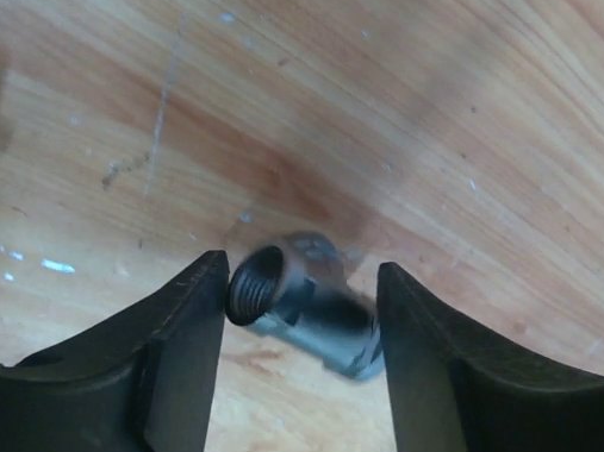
Comparing how far the surface at [159, 381] and the stubby grey fitting seen at [305, 305] are from the camera, the nearer is the surface at [159, 381].
In this photo, of the surface at [567, 79] and the surface at [417, 443], the one closer to the camera is the surface at [417, 443].
Going straight from the surface at [417, 443] to the stubby grey fitting seen at [305, 305] covers 0.052m.
The segment joining the surface at [567, 79] and the surface at [237, 277] has a length of 0.115m.
